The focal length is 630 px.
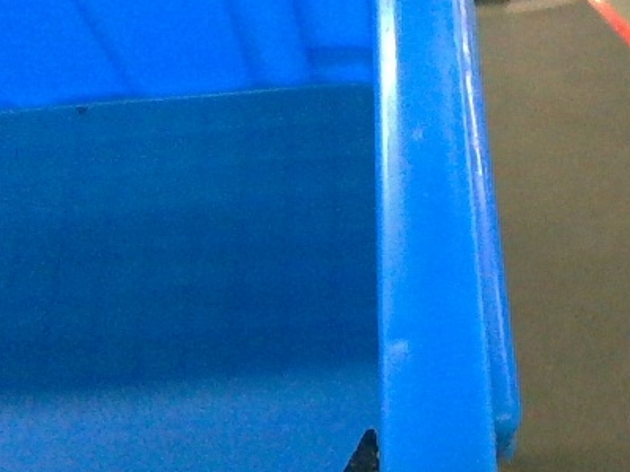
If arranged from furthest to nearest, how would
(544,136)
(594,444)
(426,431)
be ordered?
(544,136) → (594,444) → (426,431)

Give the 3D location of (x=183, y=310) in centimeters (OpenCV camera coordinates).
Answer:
(-5.8, 3.4, 28.6)

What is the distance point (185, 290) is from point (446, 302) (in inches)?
8.54

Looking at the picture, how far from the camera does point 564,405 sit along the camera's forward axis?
446mm

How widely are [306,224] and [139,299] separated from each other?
0.273 ft

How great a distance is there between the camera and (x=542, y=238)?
630mm

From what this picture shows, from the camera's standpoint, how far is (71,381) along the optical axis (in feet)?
0.92

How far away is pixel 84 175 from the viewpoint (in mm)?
308

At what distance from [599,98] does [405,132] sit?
2.926 feet

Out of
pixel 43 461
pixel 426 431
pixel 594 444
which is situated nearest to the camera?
pixel 426 431

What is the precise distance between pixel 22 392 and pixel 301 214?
0.14 metres

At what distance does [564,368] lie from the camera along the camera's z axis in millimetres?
476

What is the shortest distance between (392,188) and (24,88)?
0.865 feet

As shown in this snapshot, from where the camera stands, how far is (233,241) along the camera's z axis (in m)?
0.29

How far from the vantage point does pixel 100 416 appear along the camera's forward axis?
26.7cm

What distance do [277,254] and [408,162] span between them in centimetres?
18.7

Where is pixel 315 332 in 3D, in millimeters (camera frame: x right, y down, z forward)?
(0, 42, 273)

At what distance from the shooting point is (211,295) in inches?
11.26

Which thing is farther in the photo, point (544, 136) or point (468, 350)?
point (544, 136)

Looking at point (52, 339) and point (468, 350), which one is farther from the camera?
point (52, 339)

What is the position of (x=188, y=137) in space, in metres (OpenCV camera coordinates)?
(-0.058, -0.045, 0.302)

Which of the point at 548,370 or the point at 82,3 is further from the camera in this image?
the point at 548,370

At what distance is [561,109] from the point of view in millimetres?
877
